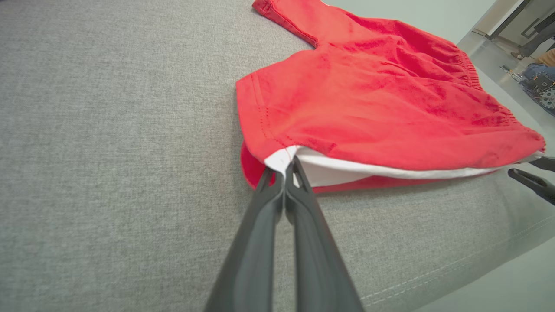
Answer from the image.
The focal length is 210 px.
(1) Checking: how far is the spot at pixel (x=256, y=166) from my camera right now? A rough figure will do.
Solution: Somewhere near 13 centimetres.
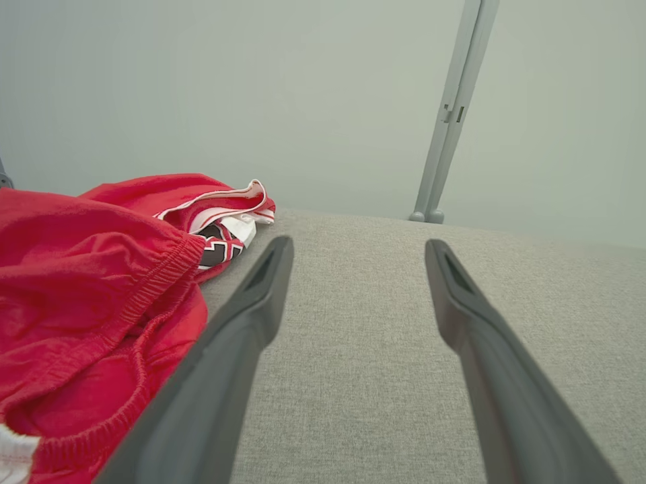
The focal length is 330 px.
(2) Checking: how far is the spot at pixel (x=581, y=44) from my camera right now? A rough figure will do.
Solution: Somewhere near 60 centimetres.
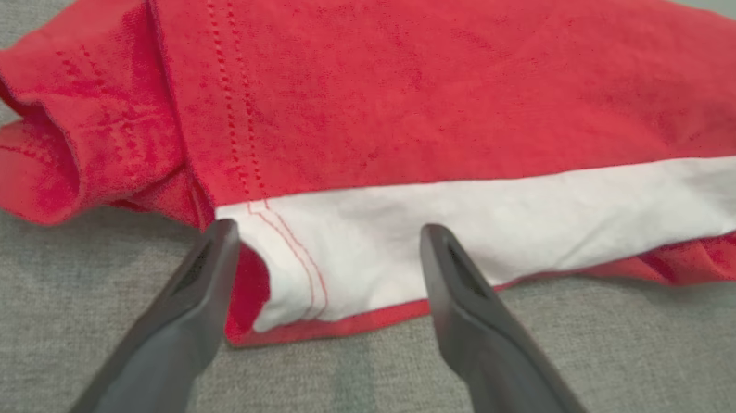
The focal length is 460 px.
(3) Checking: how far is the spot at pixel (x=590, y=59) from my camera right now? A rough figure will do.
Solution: Somewhere near 16 centimetres.
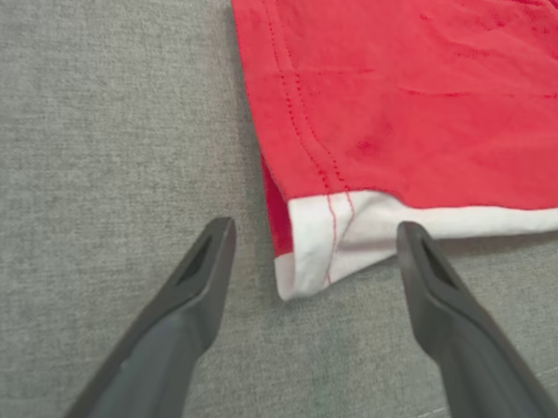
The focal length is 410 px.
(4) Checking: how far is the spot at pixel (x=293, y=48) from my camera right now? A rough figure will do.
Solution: Somewhere near 14 centimetres.
